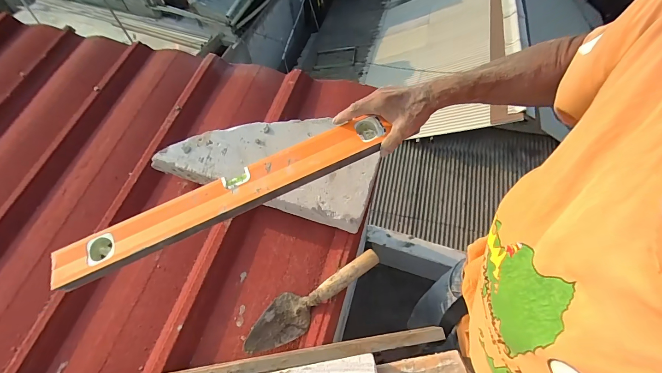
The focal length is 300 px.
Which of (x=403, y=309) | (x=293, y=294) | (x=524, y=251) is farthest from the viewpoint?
(x=403, y=309)

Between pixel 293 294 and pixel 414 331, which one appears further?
pixel 293 294

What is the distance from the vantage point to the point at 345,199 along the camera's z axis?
0.561 metres

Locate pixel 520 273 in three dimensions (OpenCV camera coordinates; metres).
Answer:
(0.167, 0.076, 0.265)

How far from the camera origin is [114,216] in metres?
0.665

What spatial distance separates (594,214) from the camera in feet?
0.677

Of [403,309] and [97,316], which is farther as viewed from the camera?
[403,309]

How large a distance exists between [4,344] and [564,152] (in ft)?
3.190

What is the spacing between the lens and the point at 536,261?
24.8cm

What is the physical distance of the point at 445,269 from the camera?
1.287 metres

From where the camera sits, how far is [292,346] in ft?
1.761

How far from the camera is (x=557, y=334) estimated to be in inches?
8.59

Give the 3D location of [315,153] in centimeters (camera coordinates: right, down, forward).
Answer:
(-2.4, -5.0, 46.0)

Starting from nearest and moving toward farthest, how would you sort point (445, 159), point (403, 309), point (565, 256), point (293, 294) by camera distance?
point (565, 256)
point (293, 294)
point (445, 159)
point (403, 309)

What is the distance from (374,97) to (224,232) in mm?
402

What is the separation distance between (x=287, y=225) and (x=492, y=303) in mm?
413

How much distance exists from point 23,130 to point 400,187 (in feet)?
3.767

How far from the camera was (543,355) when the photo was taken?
23.1 cm

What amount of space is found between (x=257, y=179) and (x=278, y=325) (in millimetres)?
275

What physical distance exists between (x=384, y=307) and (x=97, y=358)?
0.956m

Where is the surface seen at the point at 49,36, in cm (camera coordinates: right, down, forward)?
(-90.0, -47.8, 96.2)

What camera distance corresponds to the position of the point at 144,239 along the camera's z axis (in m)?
0.438

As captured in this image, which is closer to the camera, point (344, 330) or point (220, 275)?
point (220, 275)
